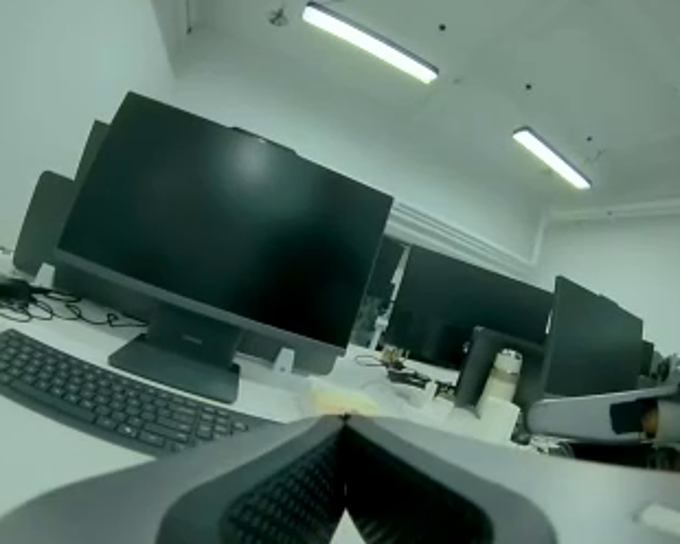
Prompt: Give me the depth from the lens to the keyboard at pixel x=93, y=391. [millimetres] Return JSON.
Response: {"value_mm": 329}

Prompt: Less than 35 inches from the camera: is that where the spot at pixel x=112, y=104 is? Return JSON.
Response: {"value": false}

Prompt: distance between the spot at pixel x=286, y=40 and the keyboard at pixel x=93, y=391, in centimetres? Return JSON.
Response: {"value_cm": 390.8}

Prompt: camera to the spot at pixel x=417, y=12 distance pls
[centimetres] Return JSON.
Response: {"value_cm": 240.7}

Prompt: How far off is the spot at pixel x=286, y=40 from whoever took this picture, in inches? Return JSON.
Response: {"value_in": 123.8}

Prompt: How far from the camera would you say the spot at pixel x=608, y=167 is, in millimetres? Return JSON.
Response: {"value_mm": 3351}

